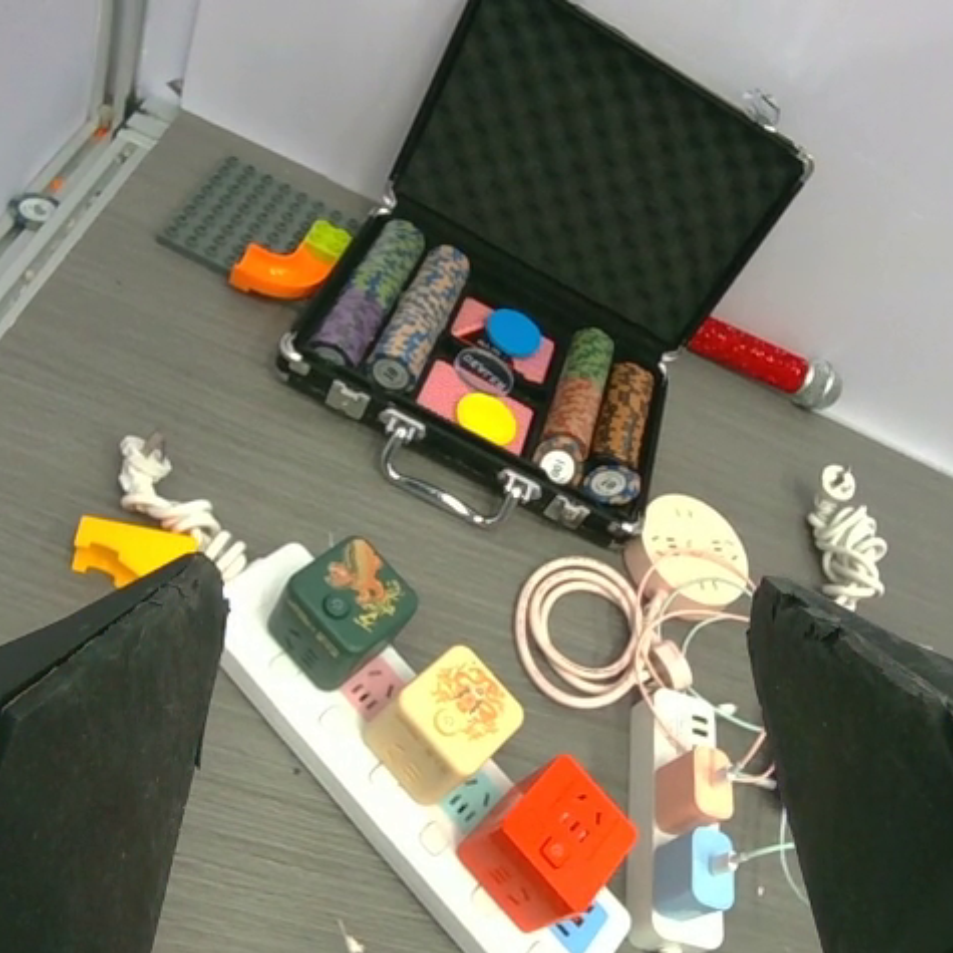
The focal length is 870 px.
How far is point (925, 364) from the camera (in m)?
0.892
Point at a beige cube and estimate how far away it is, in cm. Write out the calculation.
Pixel: (440, 731)
Edges: (392, 772), (496, 678)
Apparent size = √((496 - 392)² + (772 - 678)²) = 140 px
Actual size ≈ 7.6 cm
Depth = focal length × actual size / apparent size = 870 × 7.6 / 140 = 47.2 cm
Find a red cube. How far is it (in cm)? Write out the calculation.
Pixel: (546, 851)
Edges: (496, 901), (604, 793)
Apparent size = √((604 - 496)² + (901 - 793)²) = 153 px
Actual size ≈ 8.0 cm
Depth = focal length × actual size / apparent size = 870 × 8.0 / 153 = 45.5 cm
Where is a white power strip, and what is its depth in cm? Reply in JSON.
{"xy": [315, 717], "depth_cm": 47.9}
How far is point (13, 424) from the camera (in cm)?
52.9
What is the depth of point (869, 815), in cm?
10.2
